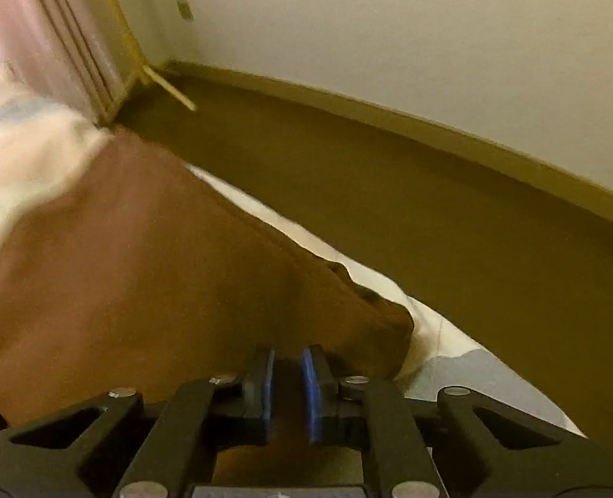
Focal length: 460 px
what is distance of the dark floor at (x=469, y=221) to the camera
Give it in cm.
102.5 centimetres
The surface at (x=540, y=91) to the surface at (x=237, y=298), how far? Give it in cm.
95.4 centimetres
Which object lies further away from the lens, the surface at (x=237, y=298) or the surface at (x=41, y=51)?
the surface at (x=41, y=51)
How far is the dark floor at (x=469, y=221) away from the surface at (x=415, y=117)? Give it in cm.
34.2 centimetres
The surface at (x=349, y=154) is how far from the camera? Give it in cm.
125.9 centimetres
